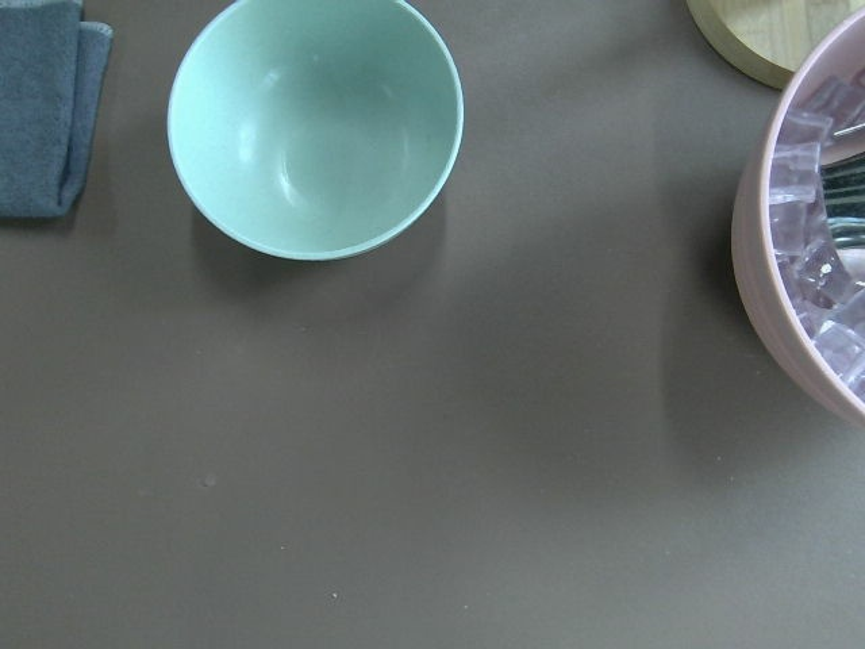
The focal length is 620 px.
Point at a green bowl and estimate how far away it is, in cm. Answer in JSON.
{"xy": [316, 111], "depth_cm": 33.1}
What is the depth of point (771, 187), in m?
0.249
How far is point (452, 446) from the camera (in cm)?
31.9
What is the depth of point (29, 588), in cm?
31.4
